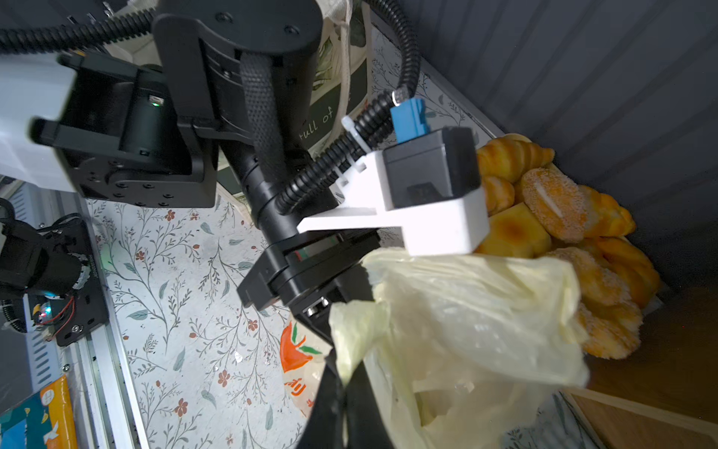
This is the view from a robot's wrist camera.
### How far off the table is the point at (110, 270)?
Its height is 0.000 m.

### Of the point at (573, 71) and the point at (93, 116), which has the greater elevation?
It's the point at (93, 116).

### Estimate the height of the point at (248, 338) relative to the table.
Its height is 0.000 m.

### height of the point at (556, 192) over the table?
Its height is 0.084 m.

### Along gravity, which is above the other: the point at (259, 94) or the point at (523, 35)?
It's the point at (259, 94).

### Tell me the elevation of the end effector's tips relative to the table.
The drop is 0.299 m.

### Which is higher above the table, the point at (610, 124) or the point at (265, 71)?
It's the point at (265, 71).

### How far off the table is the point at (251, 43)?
Its height is 0.337 m.

